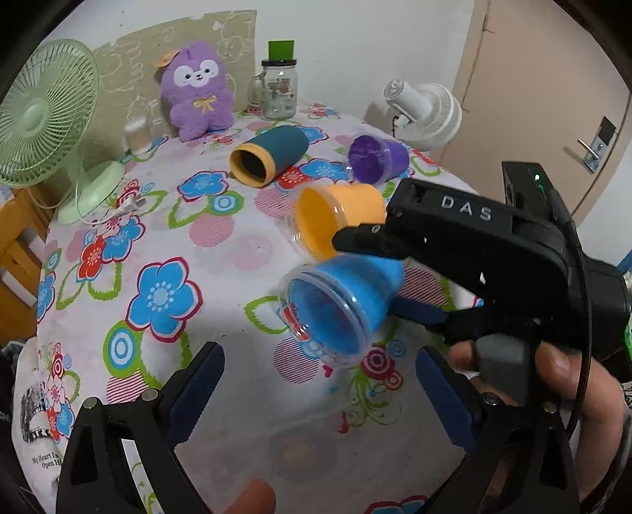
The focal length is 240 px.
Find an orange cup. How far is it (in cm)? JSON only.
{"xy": [336, 218], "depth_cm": 19.1}
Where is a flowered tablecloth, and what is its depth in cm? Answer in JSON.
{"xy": [221, 257], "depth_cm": 23.1}
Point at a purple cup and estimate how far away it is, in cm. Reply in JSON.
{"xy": [375, 158], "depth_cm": 28.6}
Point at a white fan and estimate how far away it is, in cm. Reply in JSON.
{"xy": [427, 111], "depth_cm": 61.4}
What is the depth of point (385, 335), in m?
0.199
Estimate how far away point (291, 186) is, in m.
0.302
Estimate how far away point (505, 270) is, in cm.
7.7
